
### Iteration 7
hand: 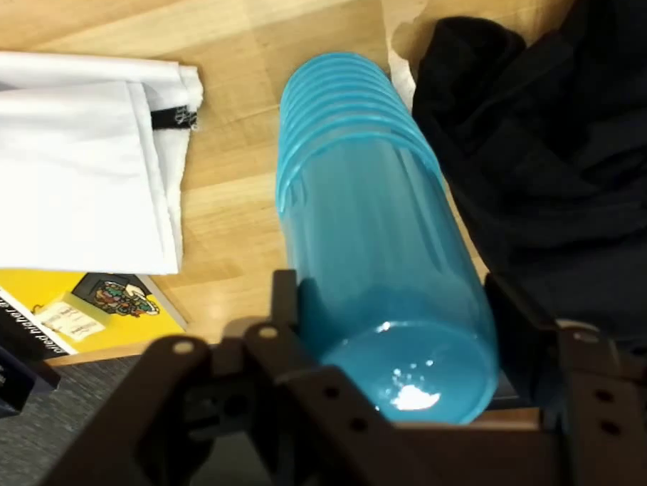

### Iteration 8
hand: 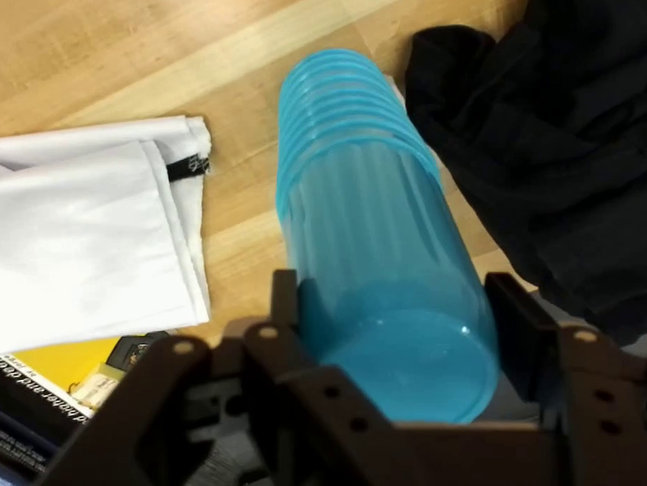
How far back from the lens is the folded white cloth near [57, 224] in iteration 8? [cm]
It's about 34.9 centimeters away.
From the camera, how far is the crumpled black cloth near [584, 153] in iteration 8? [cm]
I'd estimate 27.6 centimeters.
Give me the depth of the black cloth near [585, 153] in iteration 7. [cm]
Estimated at 25.5 centimeters.
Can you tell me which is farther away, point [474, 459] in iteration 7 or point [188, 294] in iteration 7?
My answer is point [188, 294] in iteration 7.
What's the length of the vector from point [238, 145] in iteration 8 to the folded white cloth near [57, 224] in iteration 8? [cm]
Looks like 13.5 centimeters.
